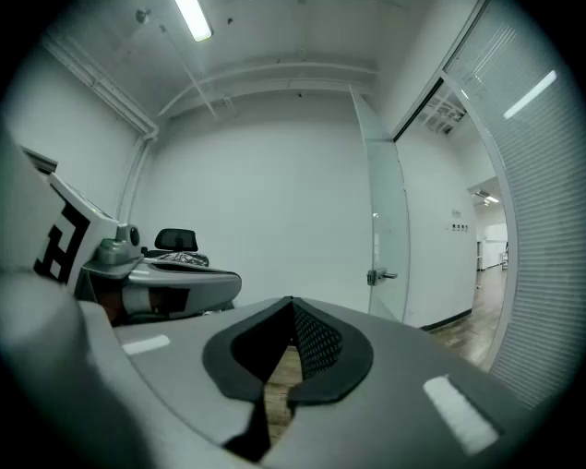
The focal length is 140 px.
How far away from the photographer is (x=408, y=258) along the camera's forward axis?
996 millimetres

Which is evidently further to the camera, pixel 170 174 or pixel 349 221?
pixel 170 174

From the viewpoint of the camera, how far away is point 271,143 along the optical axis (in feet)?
4.755

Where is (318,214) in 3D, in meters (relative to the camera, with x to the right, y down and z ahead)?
(0.257, -0.197, 1.361)

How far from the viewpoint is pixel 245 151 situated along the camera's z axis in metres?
1.471

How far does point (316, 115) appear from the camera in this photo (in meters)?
1.435

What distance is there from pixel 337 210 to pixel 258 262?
3.124 feet

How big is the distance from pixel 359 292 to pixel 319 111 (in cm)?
221.7

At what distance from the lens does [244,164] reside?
1460 mm

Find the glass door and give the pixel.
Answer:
(386, 228)

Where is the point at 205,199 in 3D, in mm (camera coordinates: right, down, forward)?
(-1049, -411, 1483)

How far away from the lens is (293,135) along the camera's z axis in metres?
1.436

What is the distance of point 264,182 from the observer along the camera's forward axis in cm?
142.5

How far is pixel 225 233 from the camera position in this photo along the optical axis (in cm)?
143.7

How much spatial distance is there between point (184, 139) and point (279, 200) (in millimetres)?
1921

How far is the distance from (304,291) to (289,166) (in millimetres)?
1315
